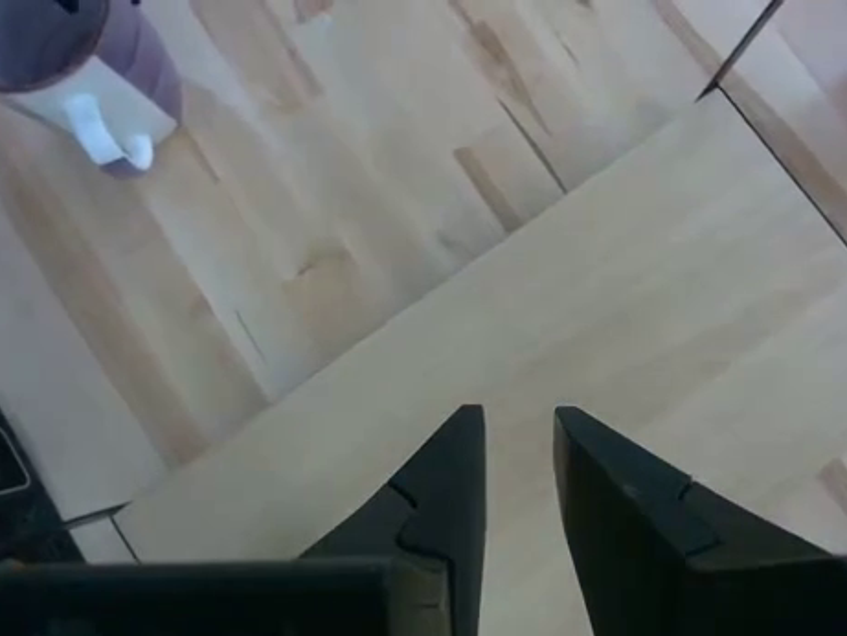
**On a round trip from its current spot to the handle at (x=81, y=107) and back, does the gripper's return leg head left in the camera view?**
no

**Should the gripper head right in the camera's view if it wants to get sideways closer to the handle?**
no

